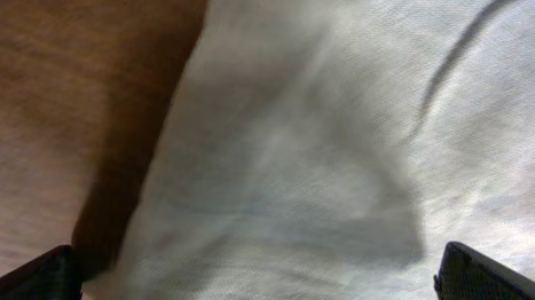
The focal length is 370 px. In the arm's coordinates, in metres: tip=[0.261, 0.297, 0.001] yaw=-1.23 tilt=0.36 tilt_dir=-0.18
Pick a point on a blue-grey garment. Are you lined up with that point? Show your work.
Blue-grey garment: pixel (396, 121)
Going straight down, the gripper lands at: (257, 260)
Gap right in the image ≈ 0.038 m
Gap up in the image ≈ 0.036 m
Image right, in the arm's axes = (cos(yaw), sin(yaw)) = (cos(-1.23), sin(-1.23)) = (0.334, -0.942)
Image up, in the arm's axes = (-sin(yaw), cos(yaw)) = (0.942, 0.334)
Move = gap right × image right + gap up × image up = 0.038 × (0.334, -0.942) + 0.036 × (0.942, 0.334) = (0.047, -0.024) m
Target = tip + move = (0.261, 0.297) + (0.047, -0.024) = (0.308, 0.273) m
Distance to move = √(0.047² + (-0.024)²) = 0.053 m
Lined up (within 0.02 m)? 0.053 ≥ 0.02, so no
